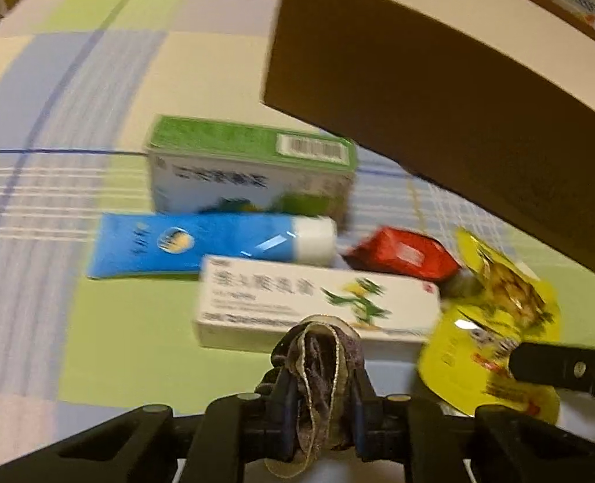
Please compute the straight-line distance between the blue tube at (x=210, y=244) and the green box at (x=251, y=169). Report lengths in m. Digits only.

0.049

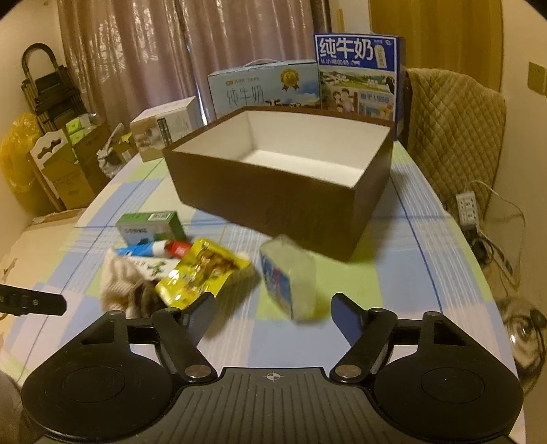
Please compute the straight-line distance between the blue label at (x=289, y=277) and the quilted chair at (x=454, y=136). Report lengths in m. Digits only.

0.766

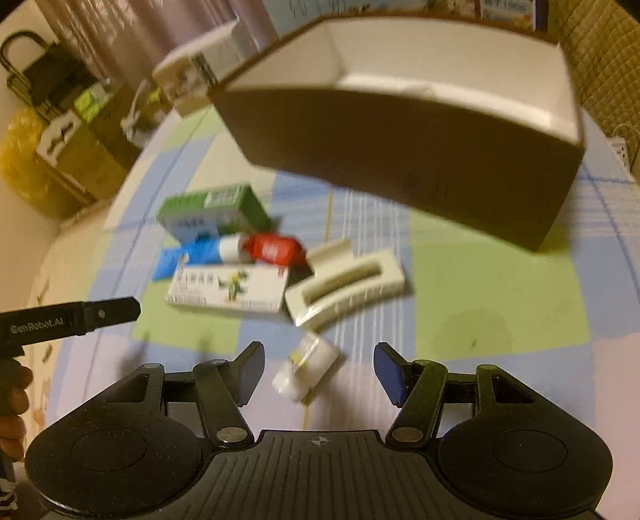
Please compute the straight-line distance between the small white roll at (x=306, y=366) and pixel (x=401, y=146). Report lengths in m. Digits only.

0.168

